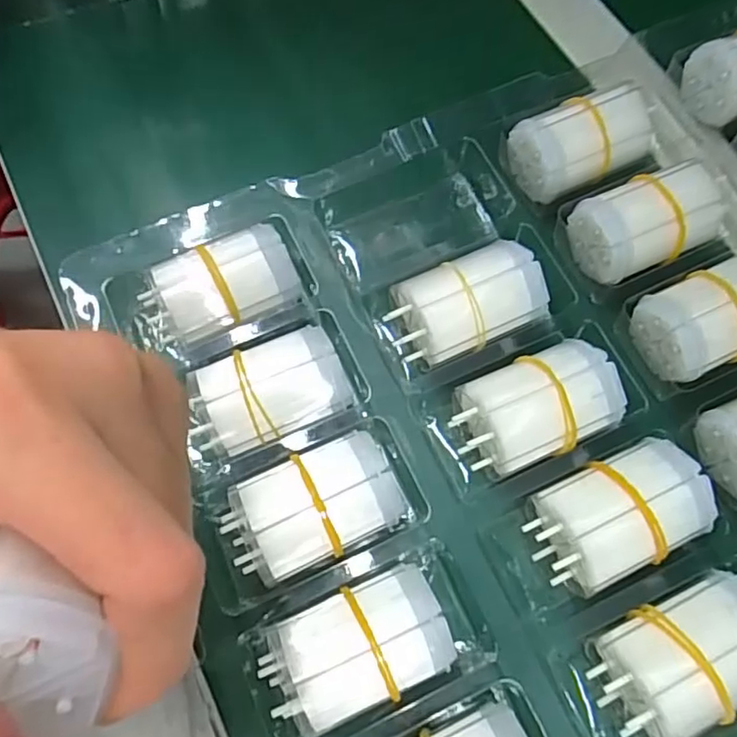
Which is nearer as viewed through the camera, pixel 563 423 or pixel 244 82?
pixel 563 423

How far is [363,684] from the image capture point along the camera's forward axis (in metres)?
0.205

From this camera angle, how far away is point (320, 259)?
11.16 inches

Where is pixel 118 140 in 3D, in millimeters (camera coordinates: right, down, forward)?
(-154, -140, 381)

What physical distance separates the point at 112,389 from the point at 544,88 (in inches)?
10.62

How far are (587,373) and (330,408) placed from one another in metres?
0.102

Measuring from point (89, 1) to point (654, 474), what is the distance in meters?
0.398

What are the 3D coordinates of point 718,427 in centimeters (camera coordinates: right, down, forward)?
(13.7, 2.3, 24.2)

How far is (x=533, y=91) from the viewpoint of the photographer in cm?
30.4

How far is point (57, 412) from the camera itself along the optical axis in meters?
0.107

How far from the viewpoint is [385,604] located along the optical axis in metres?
0.213

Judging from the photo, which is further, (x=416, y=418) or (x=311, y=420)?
(x=416, y=418)

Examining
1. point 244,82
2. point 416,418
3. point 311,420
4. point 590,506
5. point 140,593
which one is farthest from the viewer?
point 244,82

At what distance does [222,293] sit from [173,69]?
8.25 inches

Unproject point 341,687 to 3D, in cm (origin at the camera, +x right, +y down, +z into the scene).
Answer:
(-0.9, 10.6, 20.5)

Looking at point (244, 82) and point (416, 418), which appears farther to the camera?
point (244, 82)

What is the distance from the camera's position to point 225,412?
23.9 cm

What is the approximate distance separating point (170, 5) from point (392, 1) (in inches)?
5.41

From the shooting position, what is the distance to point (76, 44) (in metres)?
0.366

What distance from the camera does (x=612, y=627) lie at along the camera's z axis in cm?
22.2

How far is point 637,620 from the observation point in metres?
0.220

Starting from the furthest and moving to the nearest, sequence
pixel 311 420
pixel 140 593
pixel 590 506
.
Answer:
1. pixel 311 420
2. pixel 590 506
3. pixel 140 593

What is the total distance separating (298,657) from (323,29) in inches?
14.42
